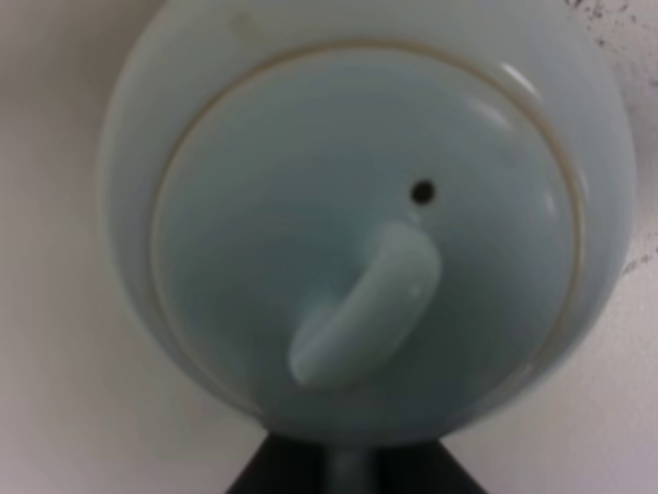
If I'm looking through this camera, how far away is pixel 596,433? Give it in centimetres. Answer: ~16.1 cm
Calculate the distance from pixel 24,233 to pixel 33,162. Give it in centimetres. Answer: ~1.9 cm
How do pixel 640,374 and pixel 111,459 compare, which is closer to the camera? Answer: pixel 640,374
depth from camera for pixel 24,233
Give it in centimetres. Answer: ~15.8 cm
Pixel 33,162 — depth? Give it in centimetres. Answer: ~15.0 cm
From the camera, how far is pixel 600,395? Give it in centimetres. Answer: ~15.6 cm
Work out how far pixel 640,256 is from the camera's viewpoint. Give it in centimetres. Answer: ~14.1 cm
